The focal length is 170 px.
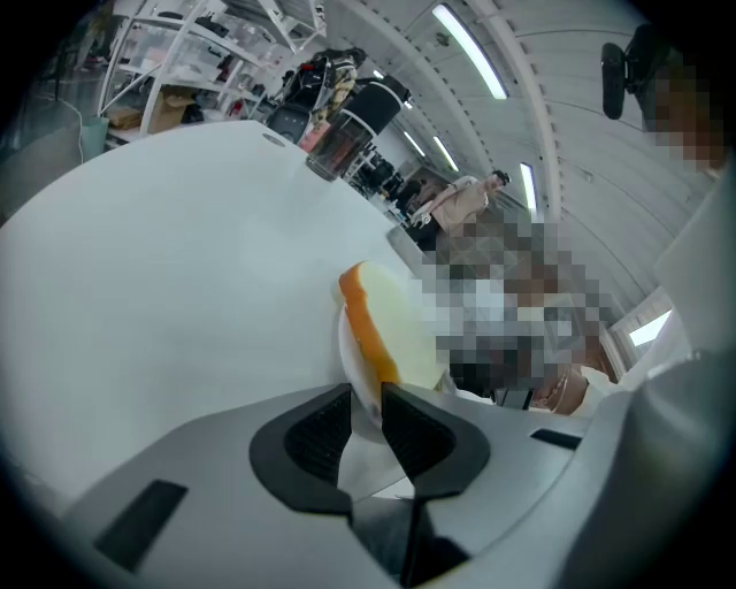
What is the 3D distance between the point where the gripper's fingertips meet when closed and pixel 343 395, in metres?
0.028

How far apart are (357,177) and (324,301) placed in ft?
19.101

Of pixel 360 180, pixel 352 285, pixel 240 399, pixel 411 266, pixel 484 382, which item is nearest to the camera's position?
pixel 240 399

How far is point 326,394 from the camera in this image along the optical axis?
9.0cm

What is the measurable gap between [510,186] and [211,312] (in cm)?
495.5

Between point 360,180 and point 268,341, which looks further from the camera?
point 360,180

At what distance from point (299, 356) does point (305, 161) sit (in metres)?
0.404

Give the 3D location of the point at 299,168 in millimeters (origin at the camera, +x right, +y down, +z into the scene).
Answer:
(-131, -249, 282)

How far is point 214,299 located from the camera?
0.276ft

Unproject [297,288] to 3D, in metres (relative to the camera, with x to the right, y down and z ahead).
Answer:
(-0.057, -0.007, 0.137)

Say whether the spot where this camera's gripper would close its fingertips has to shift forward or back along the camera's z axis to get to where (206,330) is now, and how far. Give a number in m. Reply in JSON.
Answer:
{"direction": "back", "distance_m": 0.037}

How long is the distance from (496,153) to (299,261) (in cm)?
461.2

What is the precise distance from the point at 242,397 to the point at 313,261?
0.133m

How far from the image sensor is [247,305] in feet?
0.325

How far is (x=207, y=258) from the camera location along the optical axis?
0.091 meters

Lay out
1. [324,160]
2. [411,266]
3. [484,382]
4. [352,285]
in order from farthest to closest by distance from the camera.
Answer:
[411,266], [324,160], [484,382], [352,285]

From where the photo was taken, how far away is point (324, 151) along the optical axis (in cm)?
29.0

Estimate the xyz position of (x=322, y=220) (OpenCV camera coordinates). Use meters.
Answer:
(-0.063, -0.108, 0.233)

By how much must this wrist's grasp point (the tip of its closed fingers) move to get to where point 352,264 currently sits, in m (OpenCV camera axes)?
(-0.027, -0.095, 0.113)

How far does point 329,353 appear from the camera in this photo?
12.4 centimetres

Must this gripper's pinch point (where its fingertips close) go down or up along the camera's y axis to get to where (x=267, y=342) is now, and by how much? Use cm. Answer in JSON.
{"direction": "up", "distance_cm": 2.5}

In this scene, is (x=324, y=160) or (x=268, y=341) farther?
(x=324, y=160)

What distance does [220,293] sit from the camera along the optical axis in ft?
0.291

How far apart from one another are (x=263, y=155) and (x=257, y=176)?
92 millimetres

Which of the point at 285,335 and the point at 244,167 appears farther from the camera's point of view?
the point at 244,167

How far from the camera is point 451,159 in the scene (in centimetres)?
393.2

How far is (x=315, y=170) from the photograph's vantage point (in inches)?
12.56
